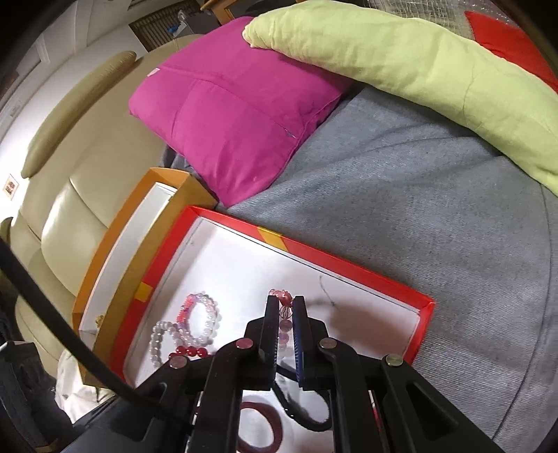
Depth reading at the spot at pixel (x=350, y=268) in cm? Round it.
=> 12 centimeters
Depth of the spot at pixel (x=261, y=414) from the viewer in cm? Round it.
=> 12 centimeters
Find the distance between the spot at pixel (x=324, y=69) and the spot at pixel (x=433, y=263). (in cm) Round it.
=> 27 centimeters
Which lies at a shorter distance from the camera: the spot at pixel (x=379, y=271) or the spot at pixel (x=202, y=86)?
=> the spot at pixel (x=379, y=271)
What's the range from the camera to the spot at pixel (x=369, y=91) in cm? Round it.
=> 22 centimeters
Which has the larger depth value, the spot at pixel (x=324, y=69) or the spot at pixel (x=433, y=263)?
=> the spot at pixel (x=324, y=69)
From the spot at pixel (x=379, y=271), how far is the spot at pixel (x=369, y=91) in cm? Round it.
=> 24 centimeters
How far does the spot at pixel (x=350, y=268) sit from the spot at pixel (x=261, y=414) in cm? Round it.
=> 12 centimeters
